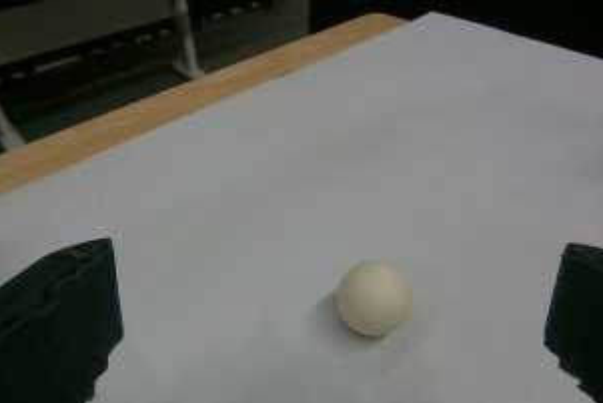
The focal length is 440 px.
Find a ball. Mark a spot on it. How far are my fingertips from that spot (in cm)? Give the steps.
Where the fingertips would meet: pixel (329, 269), depth ≈ 11.4 cm
Ball: pixel (375, 297), depth ≈ 22.1 cm
Forward = object depth − fingertip depth = 22.1 − 11.4 = 10.7 cm
Right of the fingertips ≈ 3.2 cm
Down from the fingertips ≈ 2.1 cm
Straight-line distance = √(forward² + right² + down²) = √(10.7² + 3.2² + 2.1²) = 11.4 cm
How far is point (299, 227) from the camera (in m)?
0.305
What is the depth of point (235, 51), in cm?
221.5
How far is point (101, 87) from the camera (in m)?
1.896
